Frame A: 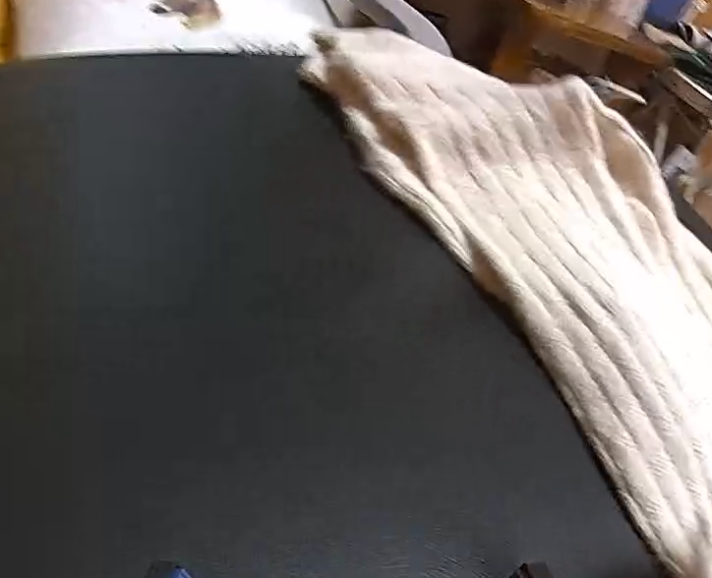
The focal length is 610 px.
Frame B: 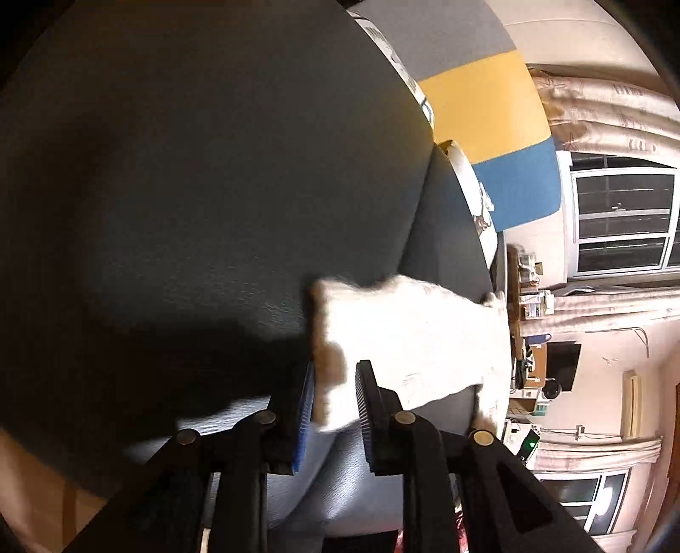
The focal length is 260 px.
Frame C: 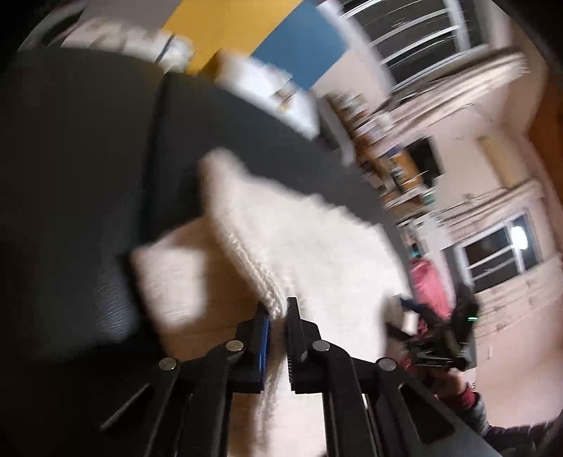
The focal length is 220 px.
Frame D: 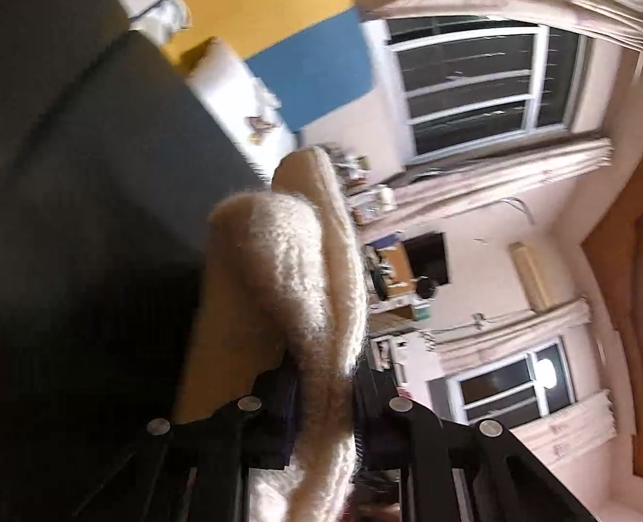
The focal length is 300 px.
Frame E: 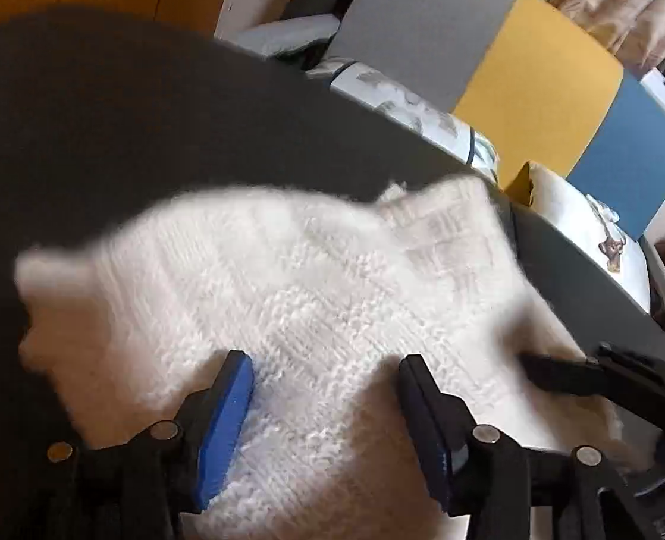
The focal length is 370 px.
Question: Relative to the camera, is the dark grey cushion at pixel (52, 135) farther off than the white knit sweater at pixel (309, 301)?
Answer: yep

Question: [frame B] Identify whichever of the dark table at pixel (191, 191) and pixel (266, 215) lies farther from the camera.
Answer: It would be pixel (266, 215).

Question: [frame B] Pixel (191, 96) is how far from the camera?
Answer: Estimated at 8.7cm.

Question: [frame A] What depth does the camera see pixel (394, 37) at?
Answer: Somewhere near 53.9cm.

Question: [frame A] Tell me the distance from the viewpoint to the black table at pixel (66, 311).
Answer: Close to 27.6cm.

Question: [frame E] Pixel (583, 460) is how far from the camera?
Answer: The camera is 6.2cm from pixel (583, 460).

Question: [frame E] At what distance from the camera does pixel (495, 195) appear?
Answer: 41.7cm or so.

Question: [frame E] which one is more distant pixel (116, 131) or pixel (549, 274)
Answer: Pixel (549, 274) is deeper.

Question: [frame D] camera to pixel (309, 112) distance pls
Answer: 100.5cm, roughly.

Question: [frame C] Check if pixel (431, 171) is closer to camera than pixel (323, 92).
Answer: nope

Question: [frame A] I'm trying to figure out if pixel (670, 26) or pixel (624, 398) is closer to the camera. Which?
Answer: The nearer one is pixel (624, 398).

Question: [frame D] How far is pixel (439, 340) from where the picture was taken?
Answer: Roughly 288.1cm from the viewpoint.

